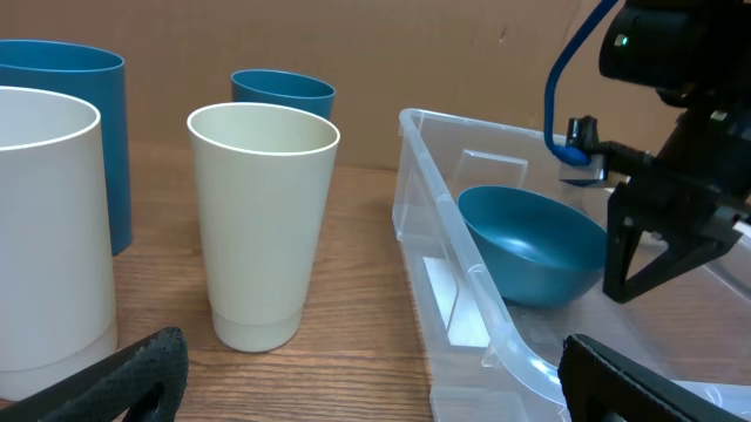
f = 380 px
- Is the sign of range_to(the cream tumbler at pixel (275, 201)) minus range_to(the dark blue cup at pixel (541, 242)) positive or negative?
- negative
- Held up as a printed transparency and seen from its printed side, which side of the dark blue cup would the cream tumbler be on, left or right?
- left
- Suppose the picture is shown in a mirror. Does the dark blue cup then appear on the right?
- no
- To get closer to the cream tumbler, which way should the gripper slide sideways in the camera's view, left or right?
- left
- Raising the minimum range of a depth filter until one of the dark blue cup or the cream tumbler is dropped, which goes first?
- the cream tumbler
